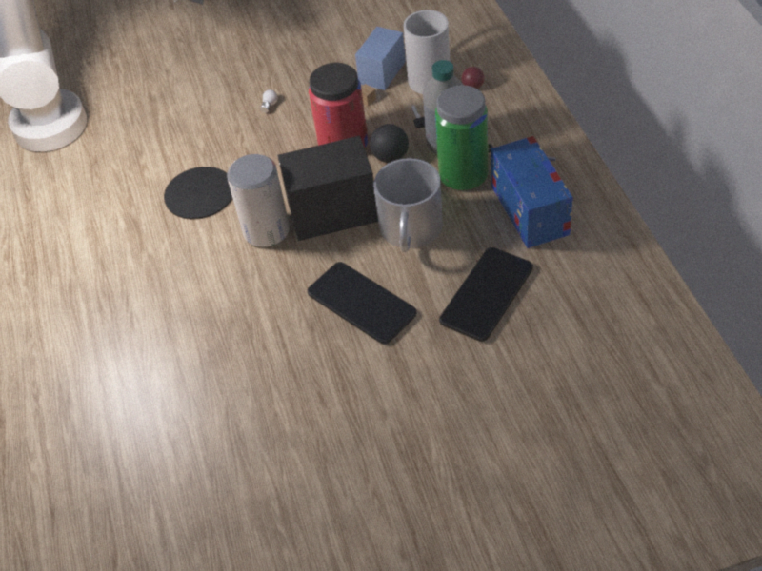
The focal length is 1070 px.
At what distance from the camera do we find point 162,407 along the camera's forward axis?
1327 mm

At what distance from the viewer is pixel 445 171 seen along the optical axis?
149.8 centimetres

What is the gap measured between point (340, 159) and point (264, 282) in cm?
19.5

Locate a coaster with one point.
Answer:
(198, 193)

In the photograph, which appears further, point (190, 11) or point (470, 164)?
point (190, 11)

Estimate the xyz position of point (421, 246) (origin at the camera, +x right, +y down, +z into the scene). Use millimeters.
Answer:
(55, -54, 1458)

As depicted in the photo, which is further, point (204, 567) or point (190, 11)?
point (190, 11)

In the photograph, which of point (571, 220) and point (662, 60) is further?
point (662, 60)

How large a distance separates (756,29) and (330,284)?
0.641 meters

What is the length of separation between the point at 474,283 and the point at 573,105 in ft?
2.655

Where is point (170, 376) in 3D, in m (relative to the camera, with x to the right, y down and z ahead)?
(-0.267, 0.116, 1.356)

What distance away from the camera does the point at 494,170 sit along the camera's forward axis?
1.476 m

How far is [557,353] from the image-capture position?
132.8 centimetres

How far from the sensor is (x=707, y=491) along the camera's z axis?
1193 millimetres

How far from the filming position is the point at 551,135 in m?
1.573

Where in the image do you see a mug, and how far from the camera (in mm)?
(425, 46), 1582 mm

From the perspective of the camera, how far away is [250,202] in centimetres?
140.8

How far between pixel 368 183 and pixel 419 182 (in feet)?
0.274

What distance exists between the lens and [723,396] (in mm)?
1269
